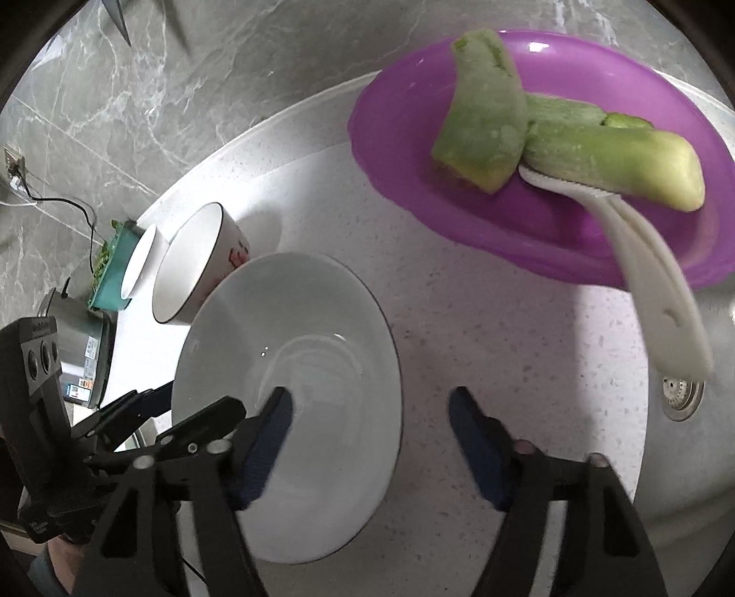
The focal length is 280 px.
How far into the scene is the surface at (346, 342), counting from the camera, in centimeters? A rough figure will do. Roughly 17 centimeters from the viewpoint.
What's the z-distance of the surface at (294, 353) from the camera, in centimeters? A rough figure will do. 18 centimeters from the camera.
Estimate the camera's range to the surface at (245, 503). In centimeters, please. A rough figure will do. Maybe 6 centimeters.
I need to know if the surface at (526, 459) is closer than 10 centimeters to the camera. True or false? True
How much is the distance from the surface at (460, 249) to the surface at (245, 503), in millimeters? Straight line: 170 millimeters.
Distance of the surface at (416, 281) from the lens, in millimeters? 173 millimeters, roughly.
